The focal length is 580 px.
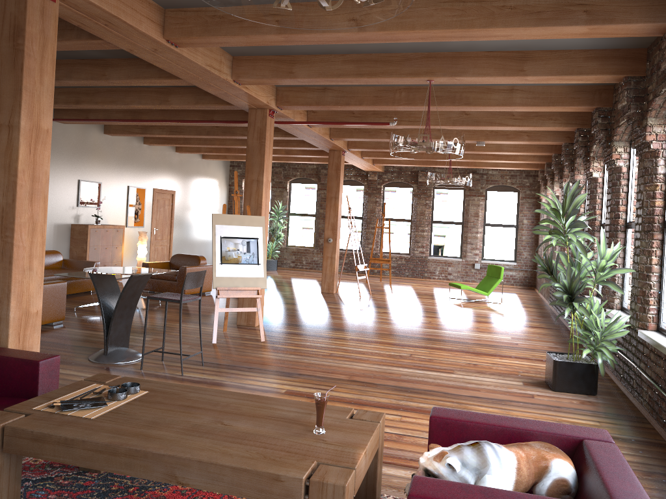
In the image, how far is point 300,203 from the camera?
17853 mm

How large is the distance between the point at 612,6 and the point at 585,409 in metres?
3.39

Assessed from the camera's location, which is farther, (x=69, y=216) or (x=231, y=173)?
(x=231, y=173)

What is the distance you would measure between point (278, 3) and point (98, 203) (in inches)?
428

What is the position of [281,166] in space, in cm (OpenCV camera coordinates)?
(-158, -174, 1778)

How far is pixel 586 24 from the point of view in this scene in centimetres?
433

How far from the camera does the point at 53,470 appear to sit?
3322 millimetres

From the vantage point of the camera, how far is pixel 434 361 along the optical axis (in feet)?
21.8

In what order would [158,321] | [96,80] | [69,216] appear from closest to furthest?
[96,80], [158,321], [69,216]

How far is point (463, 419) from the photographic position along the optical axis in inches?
113

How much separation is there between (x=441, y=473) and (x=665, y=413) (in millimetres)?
3119

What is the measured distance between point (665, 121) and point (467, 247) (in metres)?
11.1

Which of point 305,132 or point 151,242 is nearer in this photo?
point 305,132

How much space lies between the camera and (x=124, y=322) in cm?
602

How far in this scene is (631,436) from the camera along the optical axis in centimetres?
449

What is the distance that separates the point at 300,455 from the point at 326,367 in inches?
146

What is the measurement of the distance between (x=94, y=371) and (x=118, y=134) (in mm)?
7733

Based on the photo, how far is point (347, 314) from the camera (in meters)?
9.73

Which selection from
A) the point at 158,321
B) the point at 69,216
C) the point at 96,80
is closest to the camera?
the point at 96,80

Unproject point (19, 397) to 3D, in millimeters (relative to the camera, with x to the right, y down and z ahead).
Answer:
(-1925, 1073, 3542)

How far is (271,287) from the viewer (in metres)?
12.9

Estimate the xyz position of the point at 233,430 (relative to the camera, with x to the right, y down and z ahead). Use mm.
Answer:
(-460, 964, 2673)
